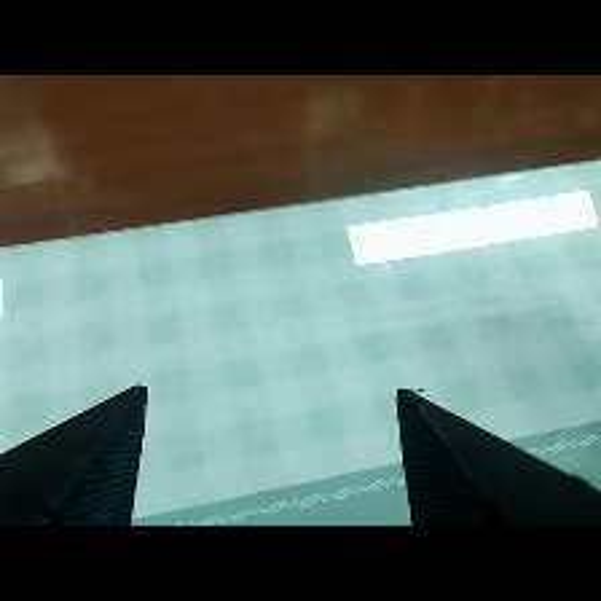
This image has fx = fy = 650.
What's the depth of the spot at (49, 250) in this frame in cm? Digits only.
Answer:
80
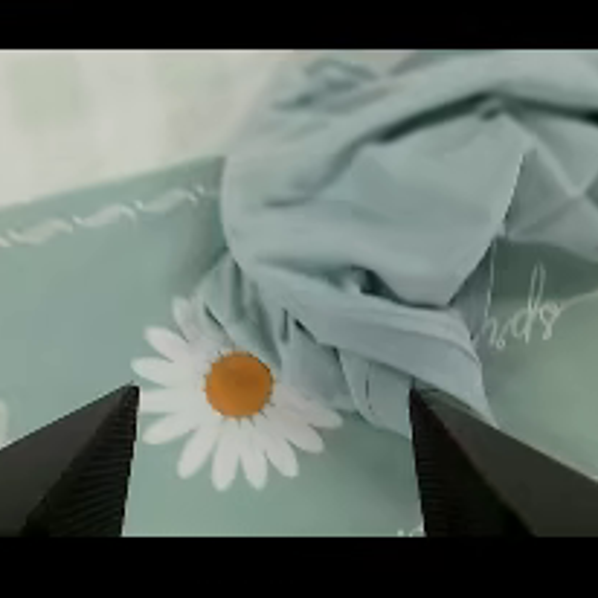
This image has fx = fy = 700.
What's the depth of the spot at (523, 227) in this frame in cm? Digits only.
Answer:
40
